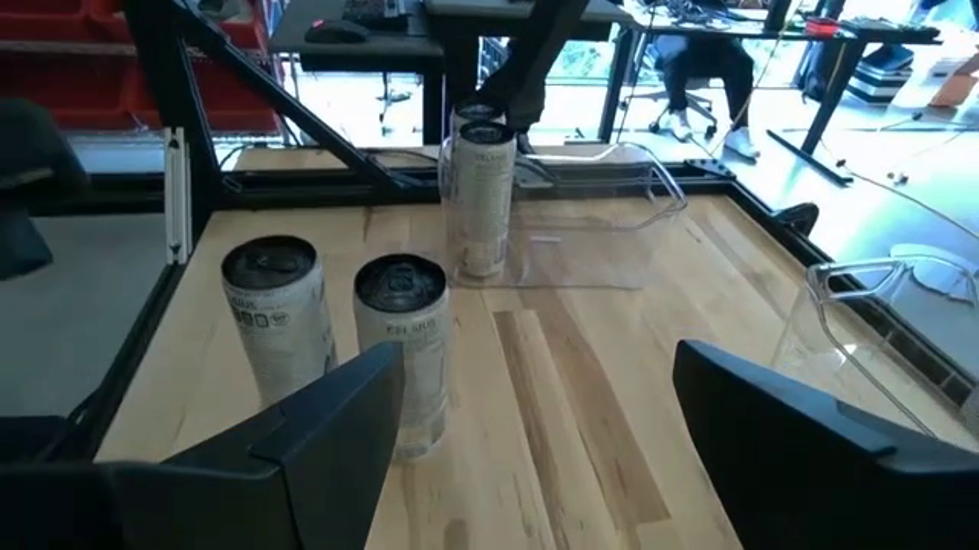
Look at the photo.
**Distance and direction, both horizontal and vertical, from the gripper's aim to the soda can near (484, 145)? Report lengths in cm. Count left and up as positive.**
[+2.5, +0.7]

**How far does the hand have to reach forward to get level with the soda can near (484, 145)? Report lengths in cm.**
36.9

